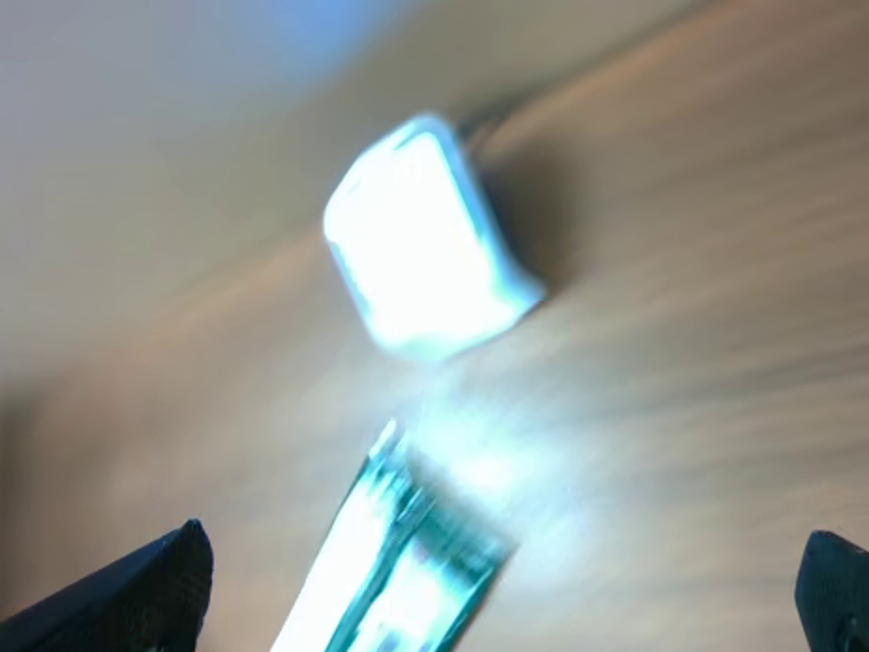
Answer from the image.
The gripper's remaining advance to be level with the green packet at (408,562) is 267 mm.
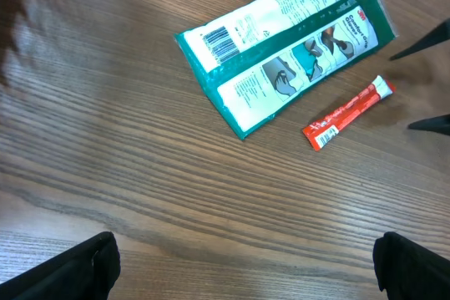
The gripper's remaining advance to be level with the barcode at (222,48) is 261 mm.
